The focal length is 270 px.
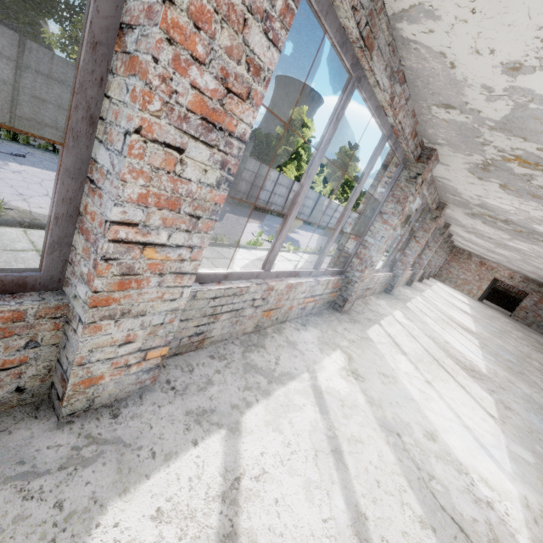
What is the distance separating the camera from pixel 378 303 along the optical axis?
7.32 m

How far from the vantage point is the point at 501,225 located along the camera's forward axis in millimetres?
7484

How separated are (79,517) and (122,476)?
228mm

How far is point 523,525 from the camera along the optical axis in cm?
236

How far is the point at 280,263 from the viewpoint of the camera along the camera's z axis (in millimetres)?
11430

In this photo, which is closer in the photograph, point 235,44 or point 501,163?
point 235,44

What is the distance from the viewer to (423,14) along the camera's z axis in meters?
1.99

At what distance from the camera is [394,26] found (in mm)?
2230

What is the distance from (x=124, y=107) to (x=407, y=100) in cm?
326

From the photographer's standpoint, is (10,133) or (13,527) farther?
(10,133)

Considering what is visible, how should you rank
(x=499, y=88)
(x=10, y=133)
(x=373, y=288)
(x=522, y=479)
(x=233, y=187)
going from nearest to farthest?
(x=499, y=88)
(x=522, y=479)
(x=373, y=288)
(x=10, y=133)
(x=233, y=187)

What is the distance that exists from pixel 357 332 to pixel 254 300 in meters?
2.63

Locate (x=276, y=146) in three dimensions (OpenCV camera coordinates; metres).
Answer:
(0.47, -12.72, 27.59)

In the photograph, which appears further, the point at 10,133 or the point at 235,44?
the point at 10,133

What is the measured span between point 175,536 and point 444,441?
293 centimetres

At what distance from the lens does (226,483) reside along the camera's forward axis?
1.65 meters

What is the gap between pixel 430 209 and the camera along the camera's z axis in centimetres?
823

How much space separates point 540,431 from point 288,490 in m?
4.95

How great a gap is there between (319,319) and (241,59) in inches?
153

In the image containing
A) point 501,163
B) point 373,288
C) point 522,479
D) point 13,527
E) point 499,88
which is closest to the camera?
point 13,527

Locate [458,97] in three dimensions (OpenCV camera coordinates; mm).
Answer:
(1907, -1769, 2768)

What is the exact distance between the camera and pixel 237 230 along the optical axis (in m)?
13.6

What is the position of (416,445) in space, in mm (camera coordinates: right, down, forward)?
(1442, 1738, 2707)
